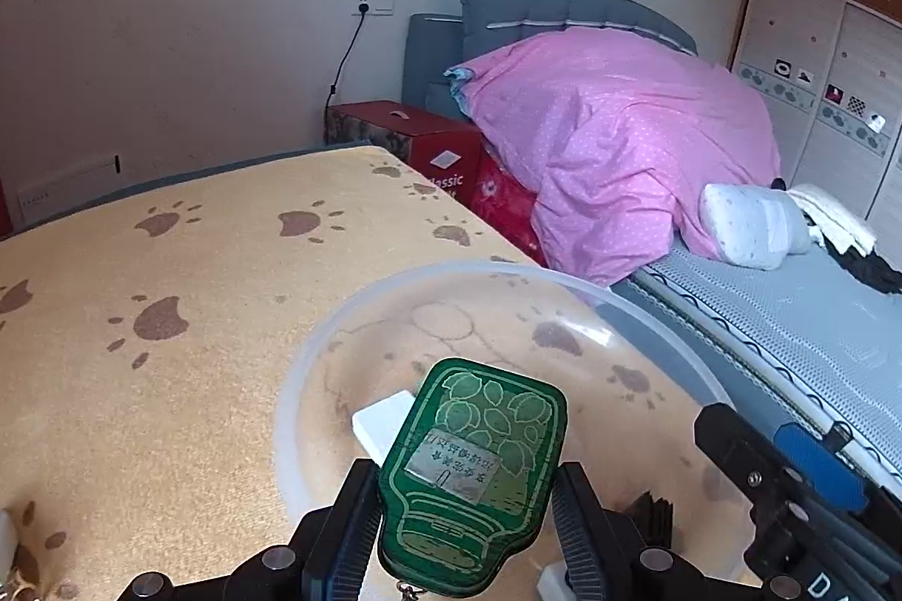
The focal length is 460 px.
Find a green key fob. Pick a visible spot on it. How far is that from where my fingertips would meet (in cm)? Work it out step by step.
Where the fingertips would meet: at (464, 472), depth ≈ 13.1 cm
Green key fob: at (470, 466), depth ≈ 11.1 cm
Ahead = object depth − fingertip depth = 11.1 − 13.1 = -2.0 cm
Right of the fingertips ≈ 0.2 cm
Down from the fingertips ≈ -0.7 cm
Distance = √(ahead² + right² + down²) = √((-2.0)² + 0.2² + (-0.7)²) = 2.1 cm
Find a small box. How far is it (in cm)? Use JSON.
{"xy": [441, 149], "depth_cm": 125.0}
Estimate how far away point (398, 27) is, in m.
1.371
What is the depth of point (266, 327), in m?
0.249
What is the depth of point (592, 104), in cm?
102.5
